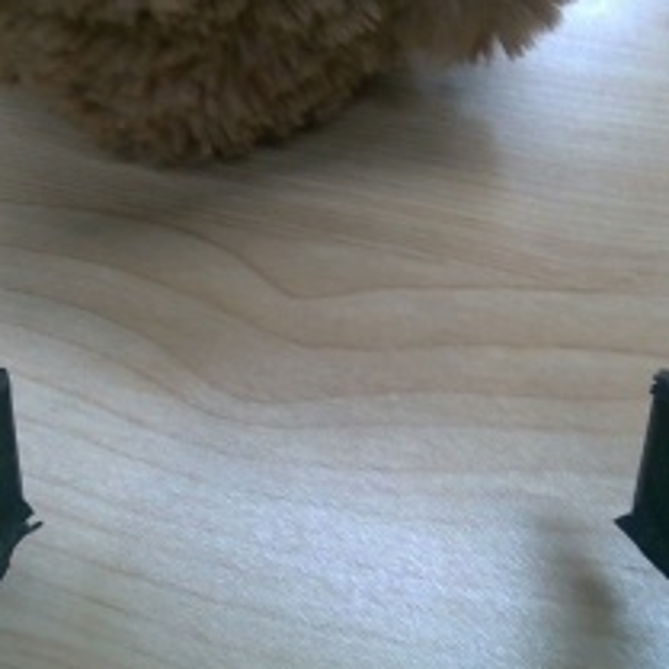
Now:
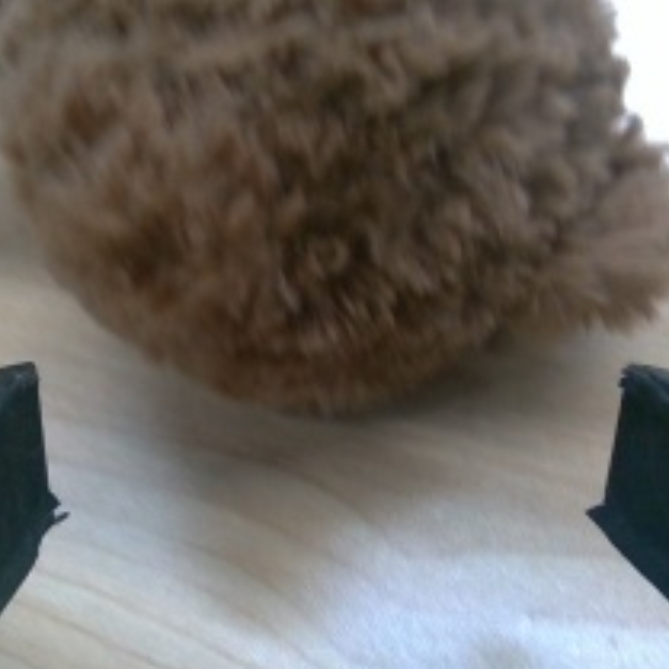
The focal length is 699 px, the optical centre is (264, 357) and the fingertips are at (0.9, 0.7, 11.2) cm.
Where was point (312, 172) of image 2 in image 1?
out of view
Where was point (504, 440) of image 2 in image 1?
[400, 187]
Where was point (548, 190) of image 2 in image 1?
out of view
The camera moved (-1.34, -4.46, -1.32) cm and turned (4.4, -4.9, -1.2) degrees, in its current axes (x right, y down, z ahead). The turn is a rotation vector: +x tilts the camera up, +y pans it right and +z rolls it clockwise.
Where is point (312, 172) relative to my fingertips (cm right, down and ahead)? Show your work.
Same point in image 1: out of view, so can't triangulate
Depth: about 10.9 cm
Right of the camera = (x - centre x) * depth / focal length = (312 - 264) * 10.9 / 699 = 0.7 cm
Down from the camera = (y - centre y) * depth / focal length = (172 - 357) * 10.9 / 699 = -2.9 cm
Offset = (right, down, depth) - fingertips = (0.7, -2.9, 10.9) - (0.9, 0.7, 11.2) = (-0.2, -3.6, -0.3) cm
Would the fingertips close on that exact spot? no
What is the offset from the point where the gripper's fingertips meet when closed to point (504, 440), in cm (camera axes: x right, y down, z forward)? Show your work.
Same point in image 1: (400, 187)
Lens distortion: small
Without the rotation = (400, 187) rotated by (-4.4, 4.9, 1.2) degrees = (464, 244)
Disparity in y = 244 - 440 = -196 px
Pixels from centre = 244 - 357 = -113 px
Depth = (focal length * move down - pixels from centre * move ahead) / disparity = (699 * (-4.46) - (-113) * (-1.32)) / (-196) = (-3117.54 - 149.16) / (-196) = -3266.7 / (-196) = 16.7 cm
Right of the camera = (x - centre x) * depth / focal length = (504 - 264) * 16.7 / 699 = 5.7 cm
Down from the camera = (y - centre y) * depth / focal length = (440 - 357) * 16.7 / 699 = 2.0 cm
Offset = (right, down, depth) - fingertips = (5.7, 2.0, 16.7) - (0.9, 0.7, 11.2) = (4.8, 1.3, 5.5) cm
Would the fingertips close on that exact spot? no
